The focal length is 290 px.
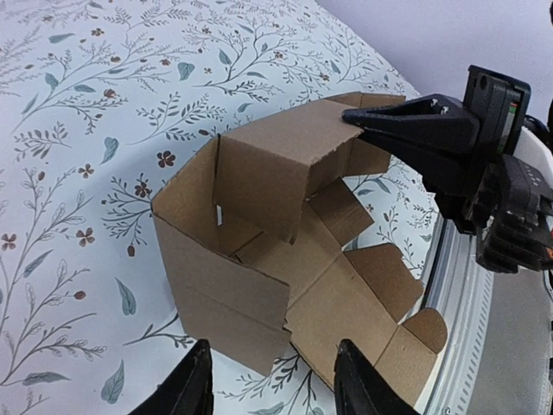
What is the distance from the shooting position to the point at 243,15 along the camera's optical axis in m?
0.40

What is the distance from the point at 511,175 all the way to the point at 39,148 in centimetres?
30.1

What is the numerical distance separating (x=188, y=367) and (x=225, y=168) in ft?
0.34

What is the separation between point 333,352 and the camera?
0.22 m

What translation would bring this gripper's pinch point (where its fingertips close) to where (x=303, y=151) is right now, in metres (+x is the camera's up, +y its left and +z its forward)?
(0.077, -0.013, 0.042)

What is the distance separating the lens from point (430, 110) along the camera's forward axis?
169 mm

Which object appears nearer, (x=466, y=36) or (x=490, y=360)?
(x=490, y=360)

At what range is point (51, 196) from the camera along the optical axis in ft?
0.58

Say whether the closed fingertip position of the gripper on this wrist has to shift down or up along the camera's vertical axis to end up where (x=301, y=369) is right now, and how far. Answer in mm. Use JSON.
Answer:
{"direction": "down", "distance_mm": 78}

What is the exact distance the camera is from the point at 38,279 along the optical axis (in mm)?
152

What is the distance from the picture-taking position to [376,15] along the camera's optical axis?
1.790 ft

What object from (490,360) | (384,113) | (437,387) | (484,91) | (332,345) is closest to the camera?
(484,91)

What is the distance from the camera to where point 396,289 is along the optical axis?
0.833 ft

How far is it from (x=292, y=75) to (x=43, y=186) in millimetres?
319

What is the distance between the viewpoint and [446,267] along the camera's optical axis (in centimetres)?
34.0

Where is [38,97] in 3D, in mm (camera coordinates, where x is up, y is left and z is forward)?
(99, 220, 201)

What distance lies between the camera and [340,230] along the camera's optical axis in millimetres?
277

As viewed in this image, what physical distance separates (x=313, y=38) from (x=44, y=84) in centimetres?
41.7

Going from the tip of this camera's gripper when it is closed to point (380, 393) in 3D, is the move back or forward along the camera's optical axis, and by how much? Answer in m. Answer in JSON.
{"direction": "back", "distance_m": 0.033}

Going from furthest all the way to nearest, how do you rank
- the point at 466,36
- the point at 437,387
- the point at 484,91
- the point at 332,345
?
the point at 466,36
the point at 437,387
the point at 332,345
the point at 484,91

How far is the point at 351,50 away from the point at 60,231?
54.3 cm

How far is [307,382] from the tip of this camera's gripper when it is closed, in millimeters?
144

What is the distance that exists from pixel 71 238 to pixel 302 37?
0.44 m

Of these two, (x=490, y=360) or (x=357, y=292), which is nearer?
(x=357, y=292)

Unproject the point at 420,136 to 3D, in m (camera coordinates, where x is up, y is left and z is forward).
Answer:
(0.037, -0.081, 0.146)

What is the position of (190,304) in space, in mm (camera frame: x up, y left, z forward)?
(-54, 45, 146)

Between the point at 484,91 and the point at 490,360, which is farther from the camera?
the point at 490,360
